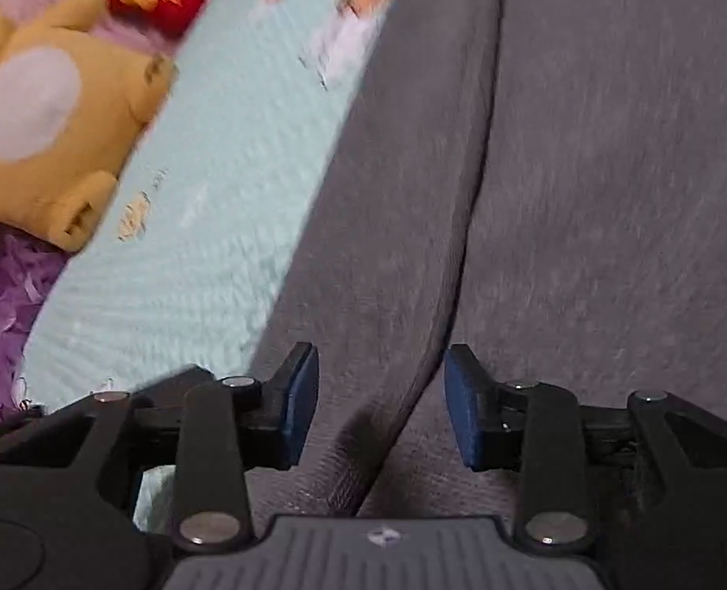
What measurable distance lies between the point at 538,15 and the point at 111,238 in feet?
2.50

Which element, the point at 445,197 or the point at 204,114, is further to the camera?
the point at 204,114

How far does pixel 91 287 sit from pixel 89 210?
22.9 cm

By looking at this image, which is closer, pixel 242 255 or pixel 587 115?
pixel 587 115

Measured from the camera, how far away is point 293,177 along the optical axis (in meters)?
0.38

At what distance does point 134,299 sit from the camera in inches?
23.27

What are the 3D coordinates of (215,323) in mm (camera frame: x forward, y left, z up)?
(385, 98, -20)

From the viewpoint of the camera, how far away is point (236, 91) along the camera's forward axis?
0.61 meters

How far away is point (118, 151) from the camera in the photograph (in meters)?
1.00

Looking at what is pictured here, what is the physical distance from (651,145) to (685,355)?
62mm

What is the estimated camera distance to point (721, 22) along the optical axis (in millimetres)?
138

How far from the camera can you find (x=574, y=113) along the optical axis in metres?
0.18

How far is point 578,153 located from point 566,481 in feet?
0.42

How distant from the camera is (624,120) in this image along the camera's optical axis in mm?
158

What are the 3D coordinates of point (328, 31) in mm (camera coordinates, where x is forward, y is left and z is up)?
(454, 31, 216)

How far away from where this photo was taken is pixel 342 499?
0.16m

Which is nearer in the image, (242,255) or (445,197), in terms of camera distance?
(445,197)
